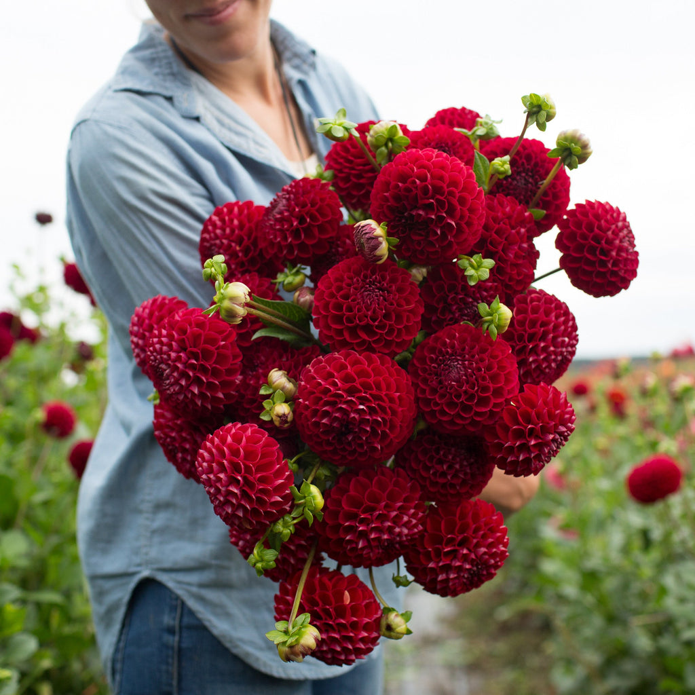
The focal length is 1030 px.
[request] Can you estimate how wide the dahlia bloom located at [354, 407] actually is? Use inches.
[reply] 3.5 inches
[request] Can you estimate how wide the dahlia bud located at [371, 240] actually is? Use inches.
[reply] 0.9 inches
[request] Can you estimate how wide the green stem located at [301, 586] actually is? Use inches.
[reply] 0.2 inches
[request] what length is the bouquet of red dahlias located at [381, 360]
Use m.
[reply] 0.465 metres
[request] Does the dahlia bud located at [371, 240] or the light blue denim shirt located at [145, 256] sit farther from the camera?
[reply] The light blue denim shirt
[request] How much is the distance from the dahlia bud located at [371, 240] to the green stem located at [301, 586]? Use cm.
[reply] 26.3 centimetres
